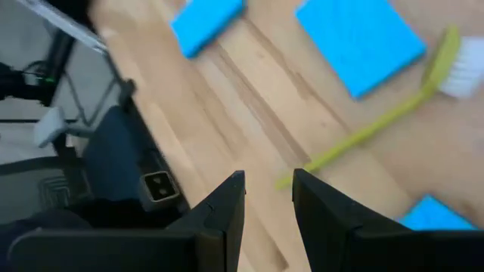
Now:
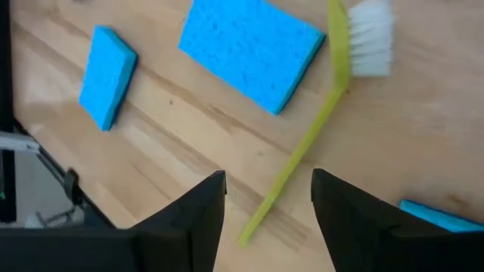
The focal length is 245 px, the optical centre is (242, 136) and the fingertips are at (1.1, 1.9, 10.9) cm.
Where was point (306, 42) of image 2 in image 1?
[411, 52]
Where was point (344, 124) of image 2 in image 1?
[407, 125]
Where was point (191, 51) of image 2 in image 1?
[305, 21]
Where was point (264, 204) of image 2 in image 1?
[308, 165]
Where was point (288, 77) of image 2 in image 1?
[381, 73]
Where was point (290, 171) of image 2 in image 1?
[342, 147]
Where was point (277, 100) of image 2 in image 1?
[362, 88]
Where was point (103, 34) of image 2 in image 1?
out of view
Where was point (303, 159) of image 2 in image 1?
[359, 142]
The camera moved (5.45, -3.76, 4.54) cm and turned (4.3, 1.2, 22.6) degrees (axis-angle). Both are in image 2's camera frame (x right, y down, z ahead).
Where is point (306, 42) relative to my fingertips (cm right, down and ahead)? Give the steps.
In image 1: (411, 52)
Lens distortion: small
Without the rotation = (411, 52) rotated by (-4.3, -1.2, -22.6) degrees = (359, 18)
Shift in x = 359 - 306 = 53 px
Pixels from centre = 359 - 242 = 117 px
Depth = (focal length * move right - pixels from centre * move ahead) / shift = (245 * 5.45 - 117 * 4.54) / 53 = (1335.25 - 531.18) / 53 = 804.07 / 53 = 15.2 cm
Right of the camera = (x - centre x) * depth / focal length = (306 - 242) * 15.2 / 245 = 4.0 cm
Down from the camera = (y - centre y) * depth / focal length = (42 - 136) * 15.2 / 245 = -5.8 cm
From the fingertips = (right, down, depth) - fingertips = (4.0, -5.8, 15.2) - (1.1, 1.9, 10.9) = (2.9, -7.7, 4.3) cm
If I closed now, would that point be between the fingertips? no
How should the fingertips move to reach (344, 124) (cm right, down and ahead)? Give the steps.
In image 1: (407, 125)
Lens distortion: small
Without the rotation = (407, 125) rotated by (-4.3, -1.2, -22.6) degrees = (385, 83)
Shift in x = 385 - 344 = 41 px
Pixels from centre = 385 - 242 = 143 px
Depth = (focal length * move right - pixels from centre * move ahead) / shift = (245 * 5.45 - 143 * 4.54) / 41 = (1335.25 - 649.22) / 41 = 686.03 / 41 = 16.7 cm
Right of the camera = (x - centre x) * depth / focal length = (344 - 242) * 16.7 / 245 = 7.0 cm
Down from the camera = (y - centre y) * depth / focal length = (124 - 136) * 16.7 / 245 = -0.8 cm
From the fingertips = (right, down, depth) - fingertips = (7.0, -0.8, 16.7) - (1.1, 1.9, 10.9) = (5.9, -2.7, 5.8) cm
If I closed now, would that point be between the fingertips? no
